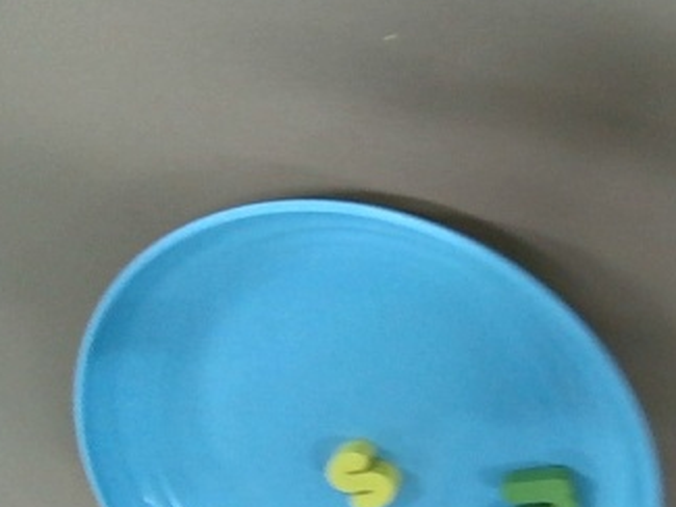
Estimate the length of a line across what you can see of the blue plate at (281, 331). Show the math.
Actual size ≈ 19.1 cm
Opposite edges: (76, 404), (659, 468)
Size in the image = √((659 − 76)² + (468 − 404)²) = 587 px
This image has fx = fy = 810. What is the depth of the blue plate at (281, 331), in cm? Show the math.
Distance = focal length × actual size ÷ size in the image = 810 × 19.1 ÷ 587 = 26.4 cm
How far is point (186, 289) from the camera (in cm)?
25.8
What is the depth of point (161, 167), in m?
0.25
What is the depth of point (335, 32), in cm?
22.1
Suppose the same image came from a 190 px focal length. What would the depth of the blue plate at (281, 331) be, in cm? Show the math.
Distance = focal length × actual size ÷ size in the image = 190 × 19.1 ÷ 587 = 6.2 cm
